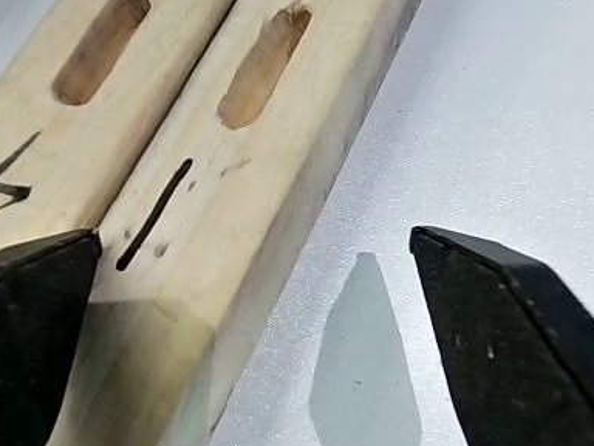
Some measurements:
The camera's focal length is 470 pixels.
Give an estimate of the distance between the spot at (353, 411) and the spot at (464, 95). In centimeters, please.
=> 8.6 centimeters
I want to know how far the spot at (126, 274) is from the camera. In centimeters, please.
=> 8.7 centimeters
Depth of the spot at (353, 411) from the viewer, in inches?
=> 4.3 inches
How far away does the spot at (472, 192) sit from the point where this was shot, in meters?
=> 0.124 meters
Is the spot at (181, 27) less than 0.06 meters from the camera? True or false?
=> false
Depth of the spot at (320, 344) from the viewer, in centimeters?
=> 11.2 centimeters
